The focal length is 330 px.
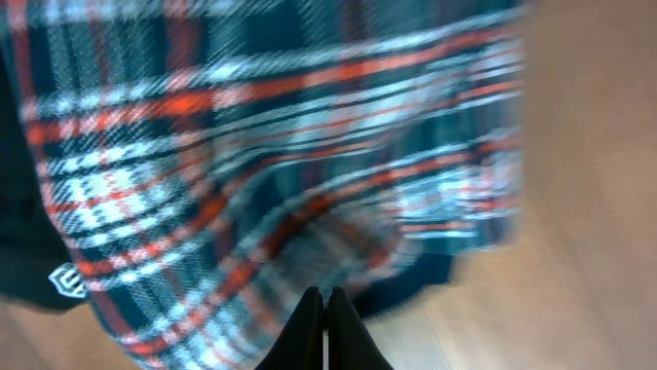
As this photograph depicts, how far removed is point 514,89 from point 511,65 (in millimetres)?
18

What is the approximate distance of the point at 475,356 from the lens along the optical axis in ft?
0.911

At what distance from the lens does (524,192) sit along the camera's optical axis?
25.9 centimetres

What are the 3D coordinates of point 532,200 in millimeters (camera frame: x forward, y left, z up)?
(260, -160, -12)

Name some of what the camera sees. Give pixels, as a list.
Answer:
- plaid shirt (257, 154)
- small white logo (63, 280)
- dark garment (22, 236)

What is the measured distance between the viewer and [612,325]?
0.283 meters

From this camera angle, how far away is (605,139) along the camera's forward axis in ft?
0.844

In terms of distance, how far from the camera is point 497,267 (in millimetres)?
267

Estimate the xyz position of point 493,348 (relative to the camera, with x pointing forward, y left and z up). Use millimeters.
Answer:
(278, -138, -137)

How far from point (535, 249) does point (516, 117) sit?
10.7cm

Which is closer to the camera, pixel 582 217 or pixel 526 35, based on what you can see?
pixel 526 35

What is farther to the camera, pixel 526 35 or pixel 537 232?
pixel 537 232

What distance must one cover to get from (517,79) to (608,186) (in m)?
0.117

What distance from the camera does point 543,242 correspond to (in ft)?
0.874

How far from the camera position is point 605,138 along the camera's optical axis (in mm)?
257

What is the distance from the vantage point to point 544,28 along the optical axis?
0.241 metres

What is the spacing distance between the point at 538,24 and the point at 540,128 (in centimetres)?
7.6
